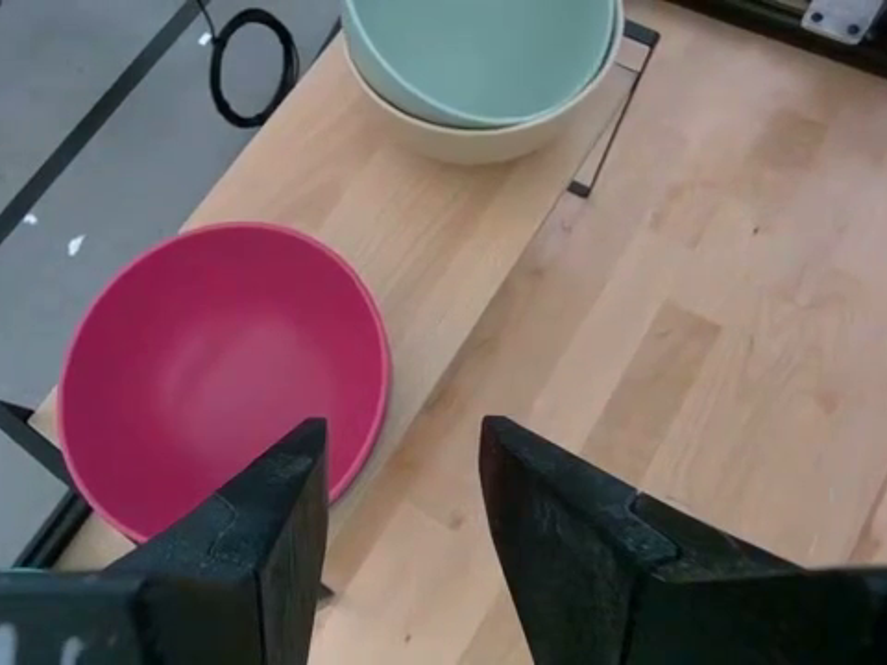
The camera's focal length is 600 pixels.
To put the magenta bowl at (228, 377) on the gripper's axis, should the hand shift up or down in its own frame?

down

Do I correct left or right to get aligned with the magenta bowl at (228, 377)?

left

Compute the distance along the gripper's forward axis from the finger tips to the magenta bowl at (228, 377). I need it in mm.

185mm

